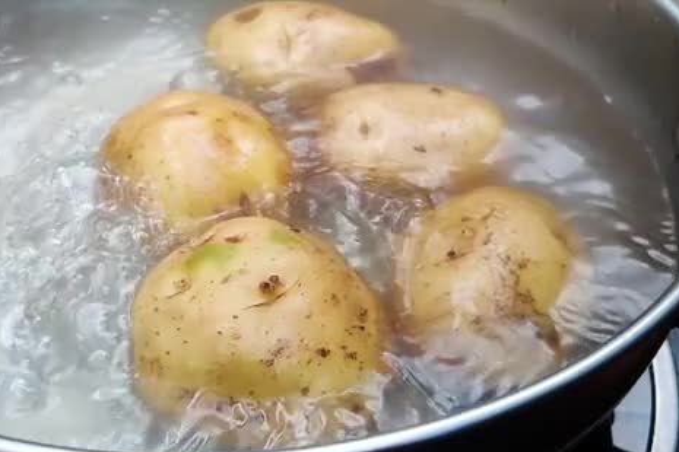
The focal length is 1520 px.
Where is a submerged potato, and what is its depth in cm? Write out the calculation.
Pixel: (254, 320)
Endpoints: (135, 325), (380, 311)
Size in pixels = sqrt((380 - 135)**2 + (325 - 311)**2) = 245 px
True size ~ 7.8 cm
Distance = focal length * true size / size in pixels = 1520 * 7.8 / 245 = 48.4 cm
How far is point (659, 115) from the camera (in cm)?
60.0
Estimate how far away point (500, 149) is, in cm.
58.7
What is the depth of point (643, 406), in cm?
53.6
